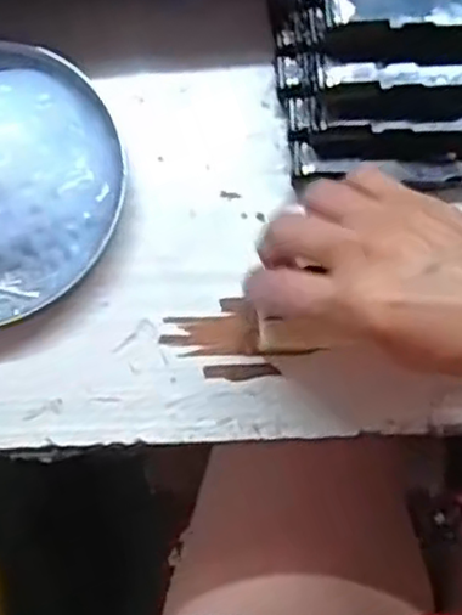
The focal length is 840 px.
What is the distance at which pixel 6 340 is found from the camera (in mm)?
400

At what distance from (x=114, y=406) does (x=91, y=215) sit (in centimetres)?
9.0

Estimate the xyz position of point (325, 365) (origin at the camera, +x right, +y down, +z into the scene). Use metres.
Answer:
(0.044, 0.026, 0.397)

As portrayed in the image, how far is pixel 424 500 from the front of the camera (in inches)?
23.67

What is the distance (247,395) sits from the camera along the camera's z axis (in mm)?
395

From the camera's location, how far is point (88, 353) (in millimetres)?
398

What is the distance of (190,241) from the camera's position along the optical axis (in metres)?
0.41

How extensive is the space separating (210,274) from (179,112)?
8.6 centimetres

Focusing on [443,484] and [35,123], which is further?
[443,484]

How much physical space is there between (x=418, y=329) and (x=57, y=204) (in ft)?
0.60

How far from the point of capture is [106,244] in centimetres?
40.5

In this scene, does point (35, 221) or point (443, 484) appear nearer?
point (35, 221)

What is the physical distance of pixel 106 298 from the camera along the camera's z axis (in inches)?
15.91

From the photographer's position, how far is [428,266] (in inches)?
12.11

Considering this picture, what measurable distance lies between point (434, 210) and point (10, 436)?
0.21m

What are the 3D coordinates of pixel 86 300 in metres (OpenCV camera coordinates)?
(-0.069, -0.004, 0.404)

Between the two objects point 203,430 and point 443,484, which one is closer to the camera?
point 203,430

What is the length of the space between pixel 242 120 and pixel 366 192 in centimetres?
10.4

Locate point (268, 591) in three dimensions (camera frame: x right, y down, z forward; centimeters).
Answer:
(2.1, 15.9, 49.7)

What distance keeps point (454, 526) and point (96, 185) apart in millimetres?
356

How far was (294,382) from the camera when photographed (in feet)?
1.30
